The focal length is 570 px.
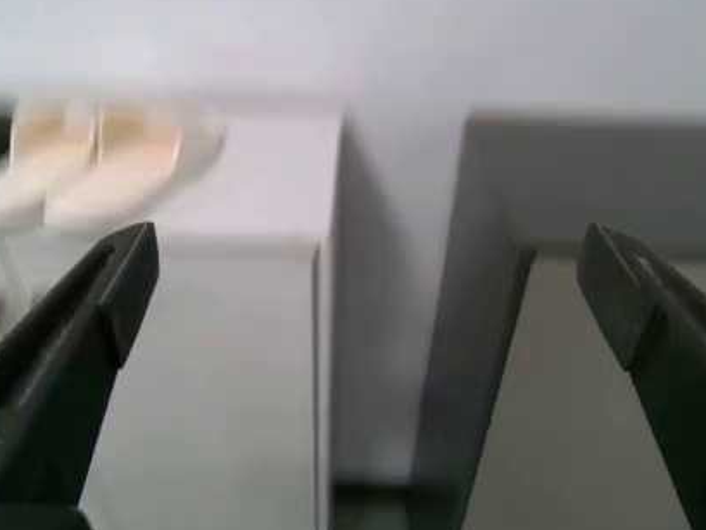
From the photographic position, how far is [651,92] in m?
0.717

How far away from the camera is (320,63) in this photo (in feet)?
2.264

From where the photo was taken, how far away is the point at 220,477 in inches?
30.00

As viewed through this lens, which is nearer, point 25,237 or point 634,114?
point 25,237

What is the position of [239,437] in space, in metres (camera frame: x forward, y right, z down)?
(0.688, -0.143, 0.214)

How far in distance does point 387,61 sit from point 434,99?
0.078 m

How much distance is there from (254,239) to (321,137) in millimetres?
204

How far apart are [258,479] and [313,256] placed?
0.403m

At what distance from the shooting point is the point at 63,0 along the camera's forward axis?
0.644 meters

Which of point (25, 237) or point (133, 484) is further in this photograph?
point (133, 484)

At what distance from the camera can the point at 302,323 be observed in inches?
21.51

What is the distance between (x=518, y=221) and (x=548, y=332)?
0.402ft

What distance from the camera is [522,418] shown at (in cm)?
66.6

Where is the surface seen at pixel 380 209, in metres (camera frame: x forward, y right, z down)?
(0.828, 0.039, -0.082)

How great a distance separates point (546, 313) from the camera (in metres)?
0.553

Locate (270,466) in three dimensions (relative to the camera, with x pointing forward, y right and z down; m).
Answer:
(0.731, -0.110, 0.266)

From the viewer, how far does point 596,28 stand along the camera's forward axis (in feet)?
2.191

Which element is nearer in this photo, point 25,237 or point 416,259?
point 25,237

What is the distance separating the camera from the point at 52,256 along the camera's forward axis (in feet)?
1.640

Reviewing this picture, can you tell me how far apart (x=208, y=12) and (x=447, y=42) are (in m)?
0.288

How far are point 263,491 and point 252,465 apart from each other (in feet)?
0.242
